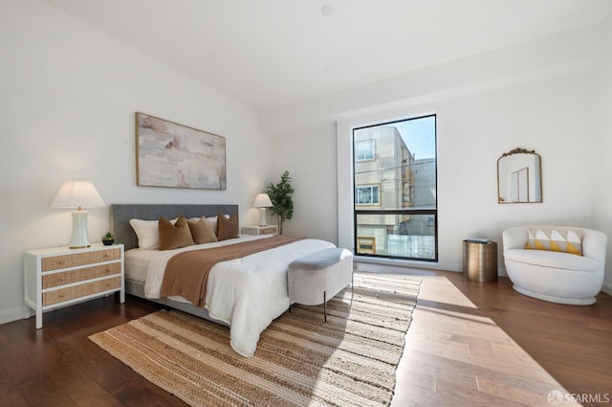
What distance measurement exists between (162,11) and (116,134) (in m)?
1.52

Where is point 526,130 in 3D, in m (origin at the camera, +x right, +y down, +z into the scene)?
(3.15, -1.04, 3.53)

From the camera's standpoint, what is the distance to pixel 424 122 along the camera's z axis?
172 inches

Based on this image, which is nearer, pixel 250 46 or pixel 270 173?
pixel 250 46

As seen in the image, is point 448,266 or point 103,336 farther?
point 448,266

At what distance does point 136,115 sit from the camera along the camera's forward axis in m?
3.27

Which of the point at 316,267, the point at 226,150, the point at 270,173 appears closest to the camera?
the point at 316,267

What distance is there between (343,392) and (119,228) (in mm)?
3052

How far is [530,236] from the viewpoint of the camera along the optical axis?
10.4ft

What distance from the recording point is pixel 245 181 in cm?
504

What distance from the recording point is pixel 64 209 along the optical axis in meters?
2.70

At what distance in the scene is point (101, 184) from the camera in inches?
117

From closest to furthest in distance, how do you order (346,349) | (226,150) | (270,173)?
1. (346,349)
2. (226,150)
3. (270,173)

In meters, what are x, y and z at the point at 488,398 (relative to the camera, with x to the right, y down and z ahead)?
(1.01, 1.08, 1.37)

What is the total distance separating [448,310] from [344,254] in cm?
117

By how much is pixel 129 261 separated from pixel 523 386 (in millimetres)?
3629

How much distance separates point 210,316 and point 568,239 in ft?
13.2

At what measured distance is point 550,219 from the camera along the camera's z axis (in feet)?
11.1

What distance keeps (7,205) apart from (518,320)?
192 inches

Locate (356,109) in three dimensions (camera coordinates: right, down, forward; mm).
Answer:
(875, -1634, 4309)

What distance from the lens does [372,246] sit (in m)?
4.86

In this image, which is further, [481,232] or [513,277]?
[481,232]

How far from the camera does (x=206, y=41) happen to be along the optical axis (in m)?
3.14
